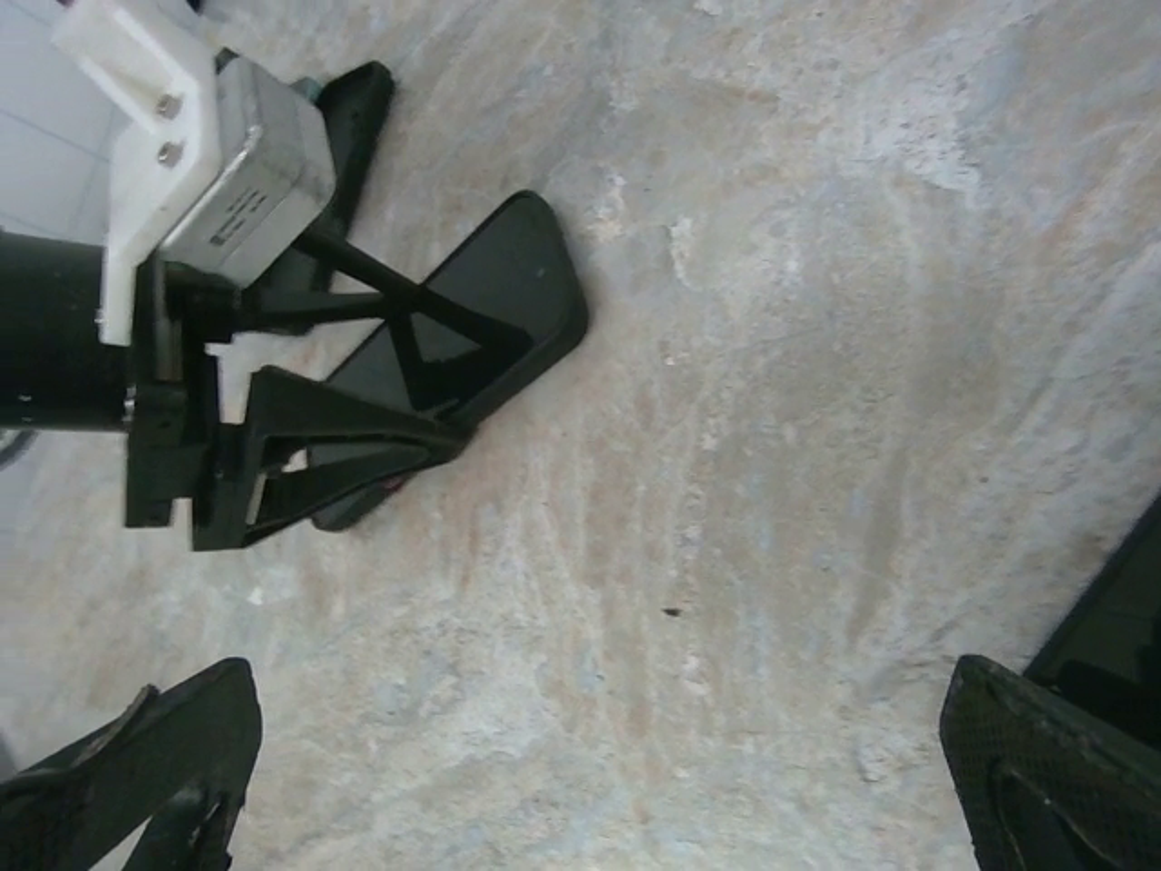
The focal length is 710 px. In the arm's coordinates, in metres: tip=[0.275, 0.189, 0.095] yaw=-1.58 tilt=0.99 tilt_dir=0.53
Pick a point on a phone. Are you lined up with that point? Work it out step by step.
Phone: at (517, 291)
Where the gripper would land, going straight down: (838, 694)
Error right in the picture ≈ -0.093 m
Error up in the picture ≈ 0.132 m
Picture right, in the arm's axes = (cos(yaw), sin(yaw)) = (cos(-1.58), sin(-1.58)) = (-0.009, -1.000)
Picture up, in the arm's axes = (-sin(yaw), cos(yaw)) = (1.000, -0.009)
Move = error right * picture right + error up * picture up = -0.093 * (-0.009, -1.000) + 0.132 * (1.000, -0.009) = (0.133, 0.092) m
Goal = tip + move = (0.275, 0.189) + (0.133, 0.092) = (0.408, 0.281) m
Length of the move = sqrt(0.133^2 + 0.092^2) = 0.162 m
Lined up (within 0.02 m)? 0.162 >= 0.02, so no
